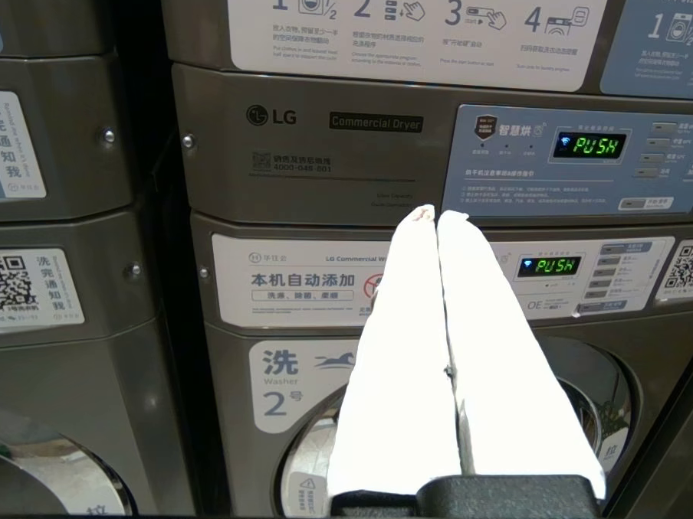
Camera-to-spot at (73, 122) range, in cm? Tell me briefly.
Approximately 41.0 cm.
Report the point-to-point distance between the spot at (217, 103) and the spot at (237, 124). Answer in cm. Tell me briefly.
~2.1 cm
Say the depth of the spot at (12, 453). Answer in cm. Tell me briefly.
Approximately 60.6 cm.
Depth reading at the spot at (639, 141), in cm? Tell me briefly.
44.2 cm or so.
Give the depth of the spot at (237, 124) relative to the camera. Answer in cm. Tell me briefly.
About 40.4 cm.
